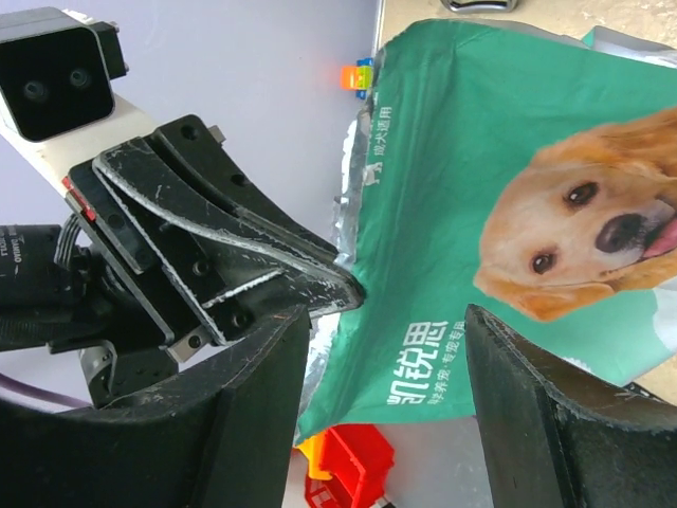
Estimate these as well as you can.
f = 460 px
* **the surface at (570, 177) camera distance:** 16.8 centimetres
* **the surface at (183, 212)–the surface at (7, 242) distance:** 11.9 centimetres
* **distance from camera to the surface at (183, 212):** 19.0 centimetres
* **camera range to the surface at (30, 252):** 25.1 centimetres
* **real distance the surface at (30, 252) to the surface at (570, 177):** 26.2 centimetres
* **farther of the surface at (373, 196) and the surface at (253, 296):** the surface at (253, 296)
